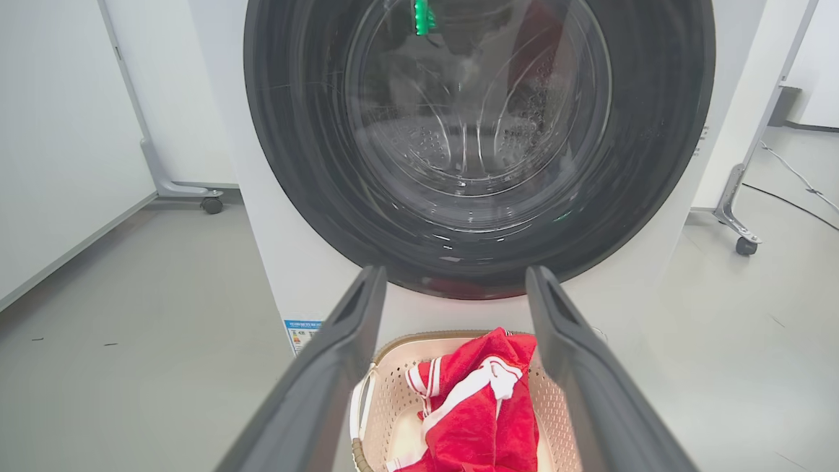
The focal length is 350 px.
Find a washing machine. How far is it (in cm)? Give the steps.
Position in the image: (473, 107)
Edge pixels: (232, 158), (707, 158)
Span in pixels = 707 - 232 = 475 px
Actual span: about 56.8 cm
Depth = focal length * actual span / span in pixels = 350 * 56.8 / 475 = 41.9 cm
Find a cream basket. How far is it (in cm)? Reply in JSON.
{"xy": [386, 405], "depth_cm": 51.3}
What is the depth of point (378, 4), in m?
0.355
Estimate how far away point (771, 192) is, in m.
1.505
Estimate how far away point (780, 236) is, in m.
1.174
